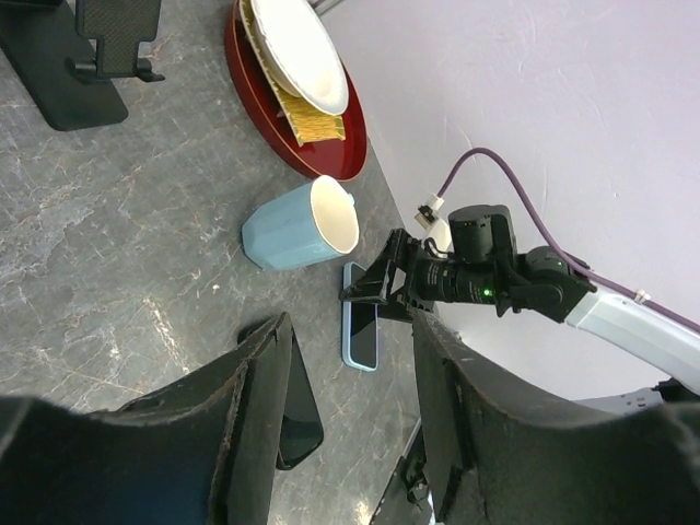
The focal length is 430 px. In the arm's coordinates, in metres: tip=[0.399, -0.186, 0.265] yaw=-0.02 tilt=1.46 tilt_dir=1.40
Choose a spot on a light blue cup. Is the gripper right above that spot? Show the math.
Light blue cup: at (307, 226)
Where the gripper would land: (50, 405)
Offset right in the image ≈ 0.132 m
Offset up in the image ≈ 0.173 m
Image right, in the arm's axes = (cos(yaw), sin(yaw)) = (cos(-0.02), sin(-0.02)) = (1.000, -0.020)
Image up, in the arm's axes = (-sin(yaw), cos(yaw)) = (0.020, 1.000)
Move = offset right · image right + offset up · image up = 0.132 · (1.000, -0.020) + 0.173 · (0.020, 1.000) = (0.135, 0.170) m
Goal = tip + move = (0.399, -0.186) + (0.135, 0.170) = (0.534, -0.016) m
Length of the move = √(0.135² + 0.170²) = 0.217 m
Lined up (within 0.02 m)? 0.217 ≥ 0.02, so no
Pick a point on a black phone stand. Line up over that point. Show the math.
Black phone stand: at (47, 48)
Where the gripper would land: (50, 405)
Offset right in the image ≈ -0.090 m
Offset up in the image ≈ 0.257 m
Image right, in the arm's axes = (cos(yaw), sin(yaw)) = (cos(-0.02), sin(-0.02)) = (1.000, -0.020)
Image up, in the arm's axes = (-sin(yaw), cos(yaw)) = (0.020, 1.000)
Move = offset right · image right + offset up · image up = -0.090 · (1.000, -0.020) + 0.257 · (0.020, 1.000) = (-0.085, 0.259) m
Goal = tip + move = (0.399, -0.186) + (-0.085, 0.259) = (0.314, 0.073) m
Length of the move = √((-0.085)² + 0.259²) = 0.273 m
Lined up already (within 0.02 m)? 0.273 ≥ 0.02, so no
